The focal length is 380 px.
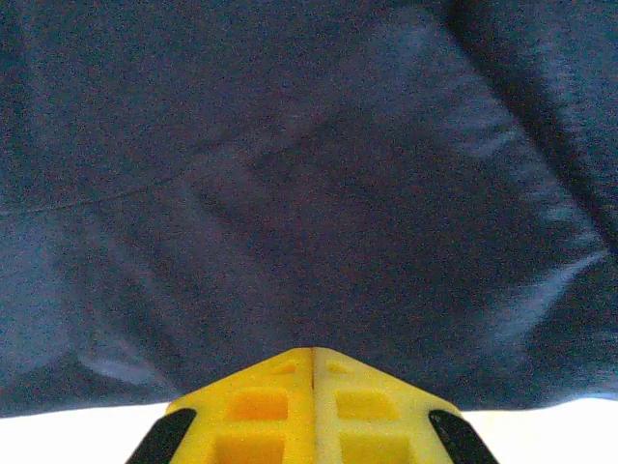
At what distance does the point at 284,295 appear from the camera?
0.150 meters

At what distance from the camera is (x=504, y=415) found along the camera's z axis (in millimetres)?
139

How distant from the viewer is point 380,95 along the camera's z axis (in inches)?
4.56

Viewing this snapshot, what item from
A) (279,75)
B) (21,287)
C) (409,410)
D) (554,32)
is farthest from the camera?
(21,287)

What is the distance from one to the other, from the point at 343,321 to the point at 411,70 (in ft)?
0.297

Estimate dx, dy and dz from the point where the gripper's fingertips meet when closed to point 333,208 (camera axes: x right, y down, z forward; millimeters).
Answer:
(8, -42, 39)

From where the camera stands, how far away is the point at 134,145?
14.8cm

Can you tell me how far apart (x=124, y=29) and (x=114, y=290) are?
109mm

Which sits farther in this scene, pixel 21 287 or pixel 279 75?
pixel 21 287

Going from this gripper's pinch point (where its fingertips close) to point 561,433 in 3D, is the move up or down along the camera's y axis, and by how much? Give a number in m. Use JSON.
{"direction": "down", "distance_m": 0.038}

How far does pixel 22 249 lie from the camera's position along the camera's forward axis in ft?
0.587

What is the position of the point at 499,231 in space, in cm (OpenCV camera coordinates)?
(6.0, 0.0, 11.8)

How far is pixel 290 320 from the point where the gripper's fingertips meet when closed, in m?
0.059

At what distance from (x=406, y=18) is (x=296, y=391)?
102mm

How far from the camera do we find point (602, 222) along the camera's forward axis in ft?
0.356

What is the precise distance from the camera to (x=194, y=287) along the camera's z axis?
162 millimetres

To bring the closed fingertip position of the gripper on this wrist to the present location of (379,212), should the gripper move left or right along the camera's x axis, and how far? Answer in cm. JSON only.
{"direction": "right", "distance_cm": 2.3}

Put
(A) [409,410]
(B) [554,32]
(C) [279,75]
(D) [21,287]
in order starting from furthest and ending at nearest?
(D) [21,287] → (C) [279,75] → (B) [554,32] → (A) [409,410]

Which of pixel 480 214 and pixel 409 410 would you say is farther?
pixel 480 214

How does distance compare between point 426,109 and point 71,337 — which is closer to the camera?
point 426,109

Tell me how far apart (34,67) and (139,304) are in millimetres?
105

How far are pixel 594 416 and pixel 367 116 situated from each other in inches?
5.03

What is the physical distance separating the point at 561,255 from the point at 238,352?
0.417ft

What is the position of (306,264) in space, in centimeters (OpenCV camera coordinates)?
(0.0, 1.2, 14.3)

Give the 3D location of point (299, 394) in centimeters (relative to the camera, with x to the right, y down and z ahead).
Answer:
(-0.1, 3.0, 6.9)

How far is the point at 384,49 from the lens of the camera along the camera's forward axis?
0.112 meters

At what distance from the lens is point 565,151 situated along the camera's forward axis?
108mm
